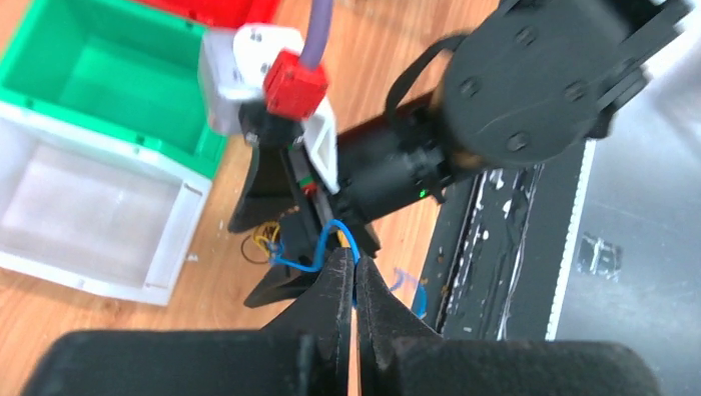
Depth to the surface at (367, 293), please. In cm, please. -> 10.2 centimetres
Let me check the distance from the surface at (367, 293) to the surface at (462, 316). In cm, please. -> 39.1 centimetres
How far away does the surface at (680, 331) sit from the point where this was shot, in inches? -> 19.7 inches
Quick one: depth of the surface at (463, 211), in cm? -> 48.9 centimetres
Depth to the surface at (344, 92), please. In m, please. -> 0.484 metres
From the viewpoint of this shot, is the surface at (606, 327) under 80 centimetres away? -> yes
